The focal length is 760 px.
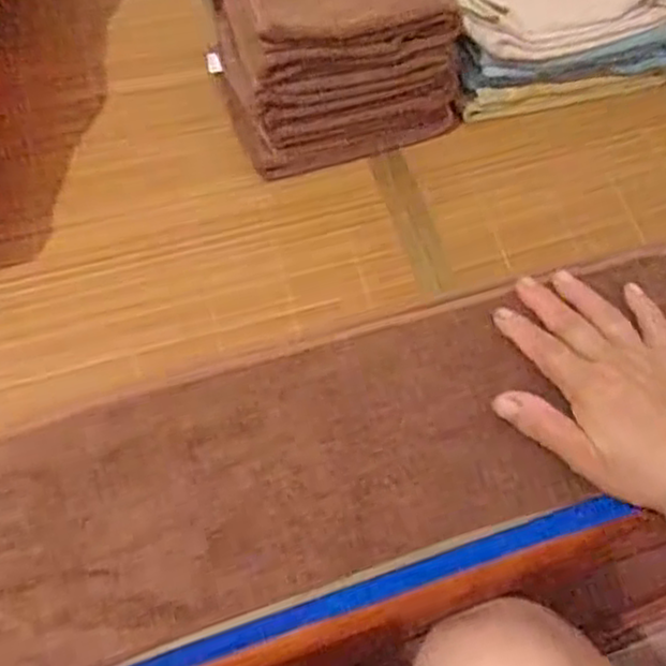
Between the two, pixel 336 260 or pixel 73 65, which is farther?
pixel 73 65

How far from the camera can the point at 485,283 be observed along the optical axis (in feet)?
1.574

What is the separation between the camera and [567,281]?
46.6 centimetres

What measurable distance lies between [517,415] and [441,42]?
0.834 ft

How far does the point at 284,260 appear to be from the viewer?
502 mm

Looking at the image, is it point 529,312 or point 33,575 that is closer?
point 33,575

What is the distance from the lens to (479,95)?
1.782 feet

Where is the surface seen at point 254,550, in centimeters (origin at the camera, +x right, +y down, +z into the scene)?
(-3.8, 11.0, 40.3)

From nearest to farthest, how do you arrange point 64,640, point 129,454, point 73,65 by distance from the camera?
1. point 64,640
2. point 129,454
3. point 73,65

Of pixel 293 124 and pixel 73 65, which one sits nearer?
pixel 293 124

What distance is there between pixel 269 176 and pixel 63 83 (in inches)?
7.80

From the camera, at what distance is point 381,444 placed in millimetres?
428

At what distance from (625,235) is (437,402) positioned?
0.595ft

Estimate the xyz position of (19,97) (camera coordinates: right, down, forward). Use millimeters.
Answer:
(-227, -175, 588)

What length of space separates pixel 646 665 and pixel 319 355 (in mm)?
585

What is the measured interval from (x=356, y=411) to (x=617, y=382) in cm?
14.8

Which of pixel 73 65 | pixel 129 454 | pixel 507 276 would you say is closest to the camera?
pixel 129 454

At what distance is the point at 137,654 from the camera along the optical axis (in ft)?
1.277

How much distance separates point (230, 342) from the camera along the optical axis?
471 millimetres

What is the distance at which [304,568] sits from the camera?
40.0 cm

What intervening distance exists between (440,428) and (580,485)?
0.276 ft

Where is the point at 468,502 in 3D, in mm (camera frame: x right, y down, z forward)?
(75, 93, 414)

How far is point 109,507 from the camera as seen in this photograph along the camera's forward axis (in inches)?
16.62
